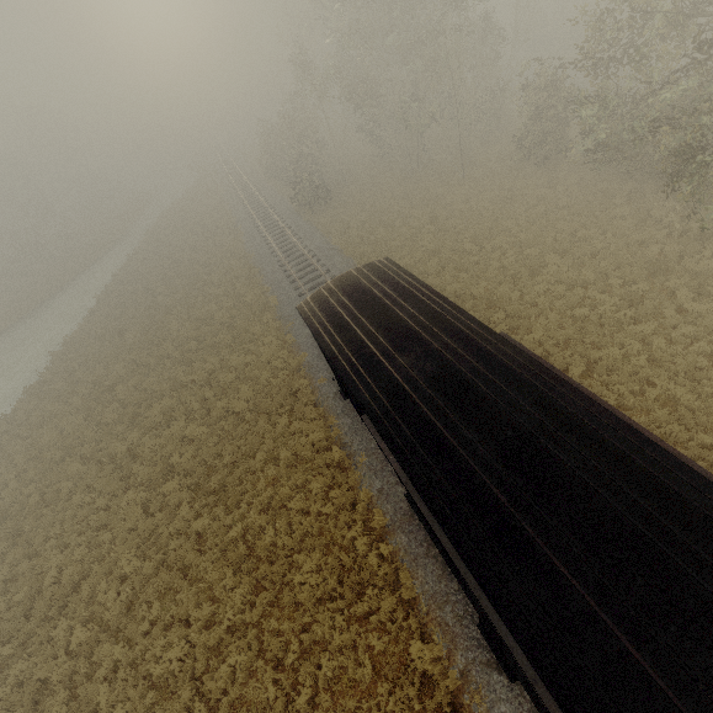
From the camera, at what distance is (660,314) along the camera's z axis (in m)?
14.4

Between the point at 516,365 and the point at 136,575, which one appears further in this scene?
the point at 136,575

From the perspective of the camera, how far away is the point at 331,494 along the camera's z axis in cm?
1310

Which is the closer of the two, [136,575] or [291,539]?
[291,539]

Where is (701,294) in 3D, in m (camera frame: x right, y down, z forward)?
(12.65, -2.26, 14.44)

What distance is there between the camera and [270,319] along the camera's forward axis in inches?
908

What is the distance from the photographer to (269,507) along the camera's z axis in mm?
14203

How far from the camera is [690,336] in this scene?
43.9 feet

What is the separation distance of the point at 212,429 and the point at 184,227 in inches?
1290

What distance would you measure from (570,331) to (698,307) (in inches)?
155

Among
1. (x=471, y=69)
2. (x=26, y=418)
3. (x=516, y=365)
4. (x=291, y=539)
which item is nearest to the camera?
(x=516, y=365)

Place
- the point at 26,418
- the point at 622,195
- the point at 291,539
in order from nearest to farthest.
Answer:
1. the point at 291,539
2. the point at 622,195
3. the point at 26,418

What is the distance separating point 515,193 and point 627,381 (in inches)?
616

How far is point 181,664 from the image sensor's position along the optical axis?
1106cm

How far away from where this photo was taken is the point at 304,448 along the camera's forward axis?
15062 mm

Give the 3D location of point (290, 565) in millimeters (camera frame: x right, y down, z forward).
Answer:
(-2093, 6564, 12414)

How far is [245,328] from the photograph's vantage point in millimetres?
23494

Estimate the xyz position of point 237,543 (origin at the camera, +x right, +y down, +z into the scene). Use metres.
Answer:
(-3.88, 6.06, 12.82)

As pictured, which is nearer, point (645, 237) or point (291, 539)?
point (291, 539)
